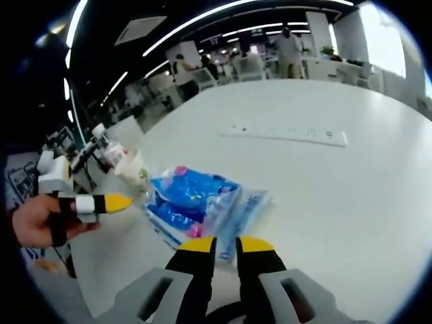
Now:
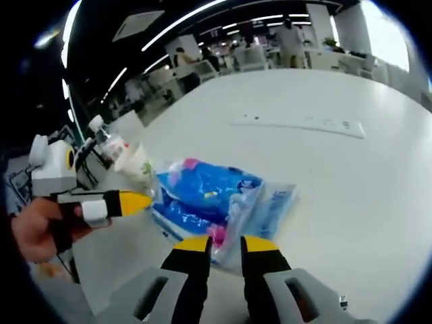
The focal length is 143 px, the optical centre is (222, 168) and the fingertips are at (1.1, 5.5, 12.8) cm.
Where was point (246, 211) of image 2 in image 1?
[222, 212]
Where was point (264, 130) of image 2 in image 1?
[250, 141]
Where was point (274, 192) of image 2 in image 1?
[249, 197]
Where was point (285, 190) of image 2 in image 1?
[258, 195]
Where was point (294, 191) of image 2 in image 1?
[266, 196]
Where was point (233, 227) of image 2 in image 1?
[210, 225]
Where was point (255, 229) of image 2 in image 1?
[231, 228]
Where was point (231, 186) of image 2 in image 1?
[213, 191]
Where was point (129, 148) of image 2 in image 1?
[128, 154]
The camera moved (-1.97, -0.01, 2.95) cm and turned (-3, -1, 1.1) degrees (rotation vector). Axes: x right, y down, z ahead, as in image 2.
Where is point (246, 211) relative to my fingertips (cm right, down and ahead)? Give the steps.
Match in image 1: (222, 212)
Lens distortion: small
Without the rotation = (222, 212) rotated by (3, 1, -1.1) degrees = (225, 204)
Disparity in x = 225 - 246 = -21 px
Pixels from centre = 225 - 222 = 3 px
Depth = (focal length * move right - pixels from centre * move ahead) / disparity = (143 * (-1.97) - 3 * 2.95) / (-21) = (-281.71 - 8.85) / (-21) = -290.56 / (-21) = 13.8 cm
Right of the camera ≈ 2.3 cm
Down from the camera ≈ 4.4 cm
From the fingertips = (right, down, depth) - fingertips = (2.3, 4.4, 13.8) - (1.1, 5.5, 12.8) = (1.2, -1.1, 1.0) cm
If I closed now, would that point be between the fingertips? maybe
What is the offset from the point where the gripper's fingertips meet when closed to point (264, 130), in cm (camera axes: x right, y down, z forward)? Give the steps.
Match in image 1: (250, 141)
Lens distortion: too large to triangulate
Depth ≈ 26.1 cm
Right of the camera ≈ 8.1 cm
Down from the camera ≈ -7.3 cm
From the fingertips = (right, down, depth) - fingertips = (8.1, -7.3, 26.1) - (1.1, 5.5, 12.8) = (7.0, -12.8, 13.3) cm
If I closed now, would that point be between the fingertips? no
